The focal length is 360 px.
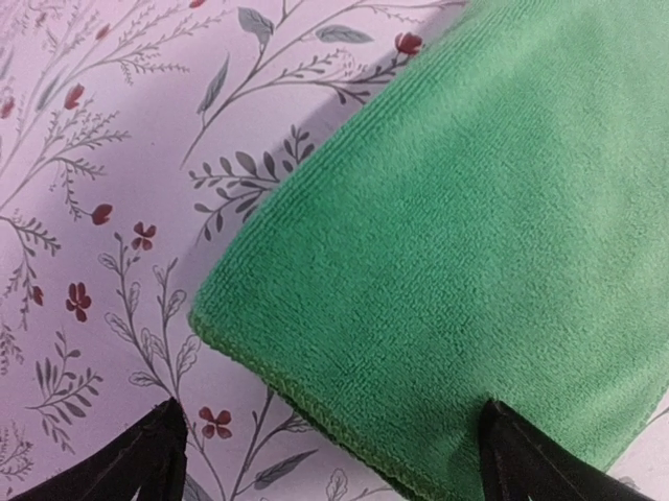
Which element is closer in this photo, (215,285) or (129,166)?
(215,285)

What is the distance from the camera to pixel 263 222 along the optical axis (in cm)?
9.8

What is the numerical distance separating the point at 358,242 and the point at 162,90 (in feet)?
0.359

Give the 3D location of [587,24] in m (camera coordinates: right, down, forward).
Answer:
(0.111, -0.095, 0.106)

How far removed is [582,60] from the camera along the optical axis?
10.4 centimetres

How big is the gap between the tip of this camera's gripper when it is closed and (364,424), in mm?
10

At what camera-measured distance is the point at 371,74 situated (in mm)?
123

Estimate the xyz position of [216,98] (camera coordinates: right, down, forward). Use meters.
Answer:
(-0.046, -0.059, 0.129)

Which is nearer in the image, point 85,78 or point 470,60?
point 470,60

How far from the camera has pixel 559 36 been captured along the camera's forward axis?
0.342 feet

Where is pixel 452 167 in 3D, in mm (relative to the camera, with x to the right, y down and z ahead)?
(37, -24, 103)

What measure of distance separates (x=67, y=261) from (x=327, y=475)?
13.9 cm

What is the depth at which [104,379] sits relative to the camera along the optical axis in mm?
121

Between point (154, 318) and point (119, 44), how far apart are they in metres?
0.140

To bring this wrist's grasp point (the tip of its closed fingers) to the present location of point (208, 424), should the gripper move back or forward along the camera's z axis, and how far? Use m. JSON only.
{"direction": "forward", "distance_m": 0.020}

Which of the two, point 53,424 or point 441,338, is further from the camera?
point 53,424

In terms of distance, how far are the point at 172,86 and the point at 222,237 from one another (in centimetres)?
7.3

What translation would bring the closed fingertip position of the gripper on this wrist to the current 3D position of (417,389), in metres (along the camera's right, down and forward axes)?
(0.025, -0.009, 0.005)

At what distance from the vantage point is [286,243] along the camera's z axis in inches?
3.91

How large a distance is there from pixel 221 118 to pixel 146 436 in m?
0.112

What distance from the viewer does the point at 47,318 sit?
0.418 feet

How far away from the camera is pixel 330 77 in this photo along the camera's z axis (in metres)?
0.124

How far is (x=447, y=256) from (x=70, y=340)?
15.6cm

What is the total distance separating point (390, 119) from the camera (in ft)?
0.332

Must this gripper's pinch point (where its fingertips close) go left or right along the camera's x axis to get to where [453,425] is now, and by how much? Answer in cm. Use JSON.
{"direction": "right", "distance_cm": 3.7}
